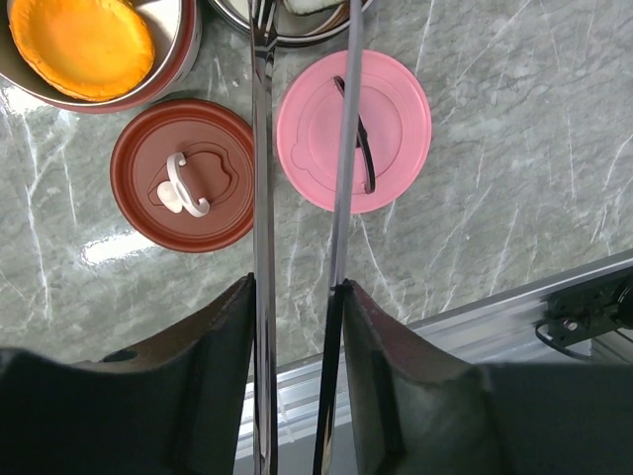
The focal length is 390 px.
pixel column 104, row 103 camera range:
7.9 inches
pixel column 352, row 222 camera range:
13.3 inches
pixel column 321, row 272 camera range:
13.8 inches
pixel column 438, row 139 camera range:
12.9 inches
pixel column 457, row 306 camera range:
15.4 inches
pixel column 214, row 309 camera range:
4.2 inches
